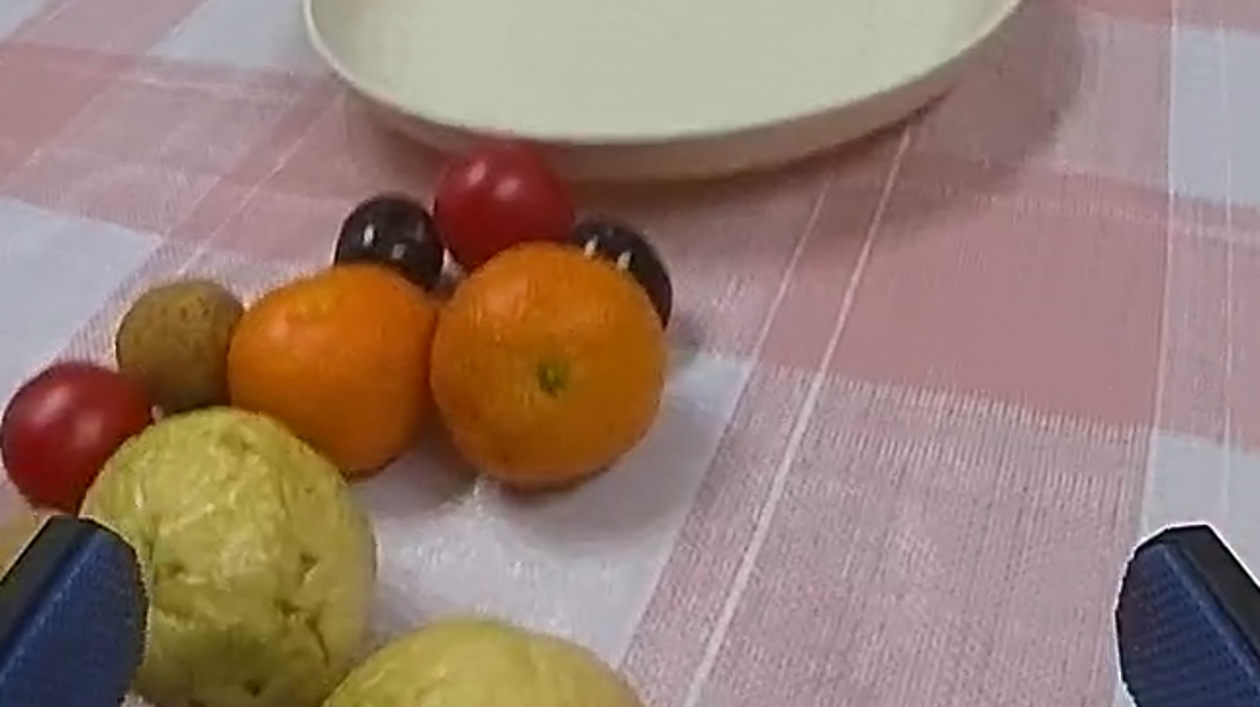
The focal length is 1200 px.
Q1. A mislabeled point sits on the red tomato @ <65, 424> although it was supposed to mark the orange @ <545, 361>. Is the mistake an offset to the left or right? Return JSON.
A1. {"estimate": "left"}

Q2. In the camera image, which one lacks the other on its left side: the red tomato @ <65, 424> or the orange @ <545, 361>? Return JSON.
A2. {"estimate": "the red tomato"}

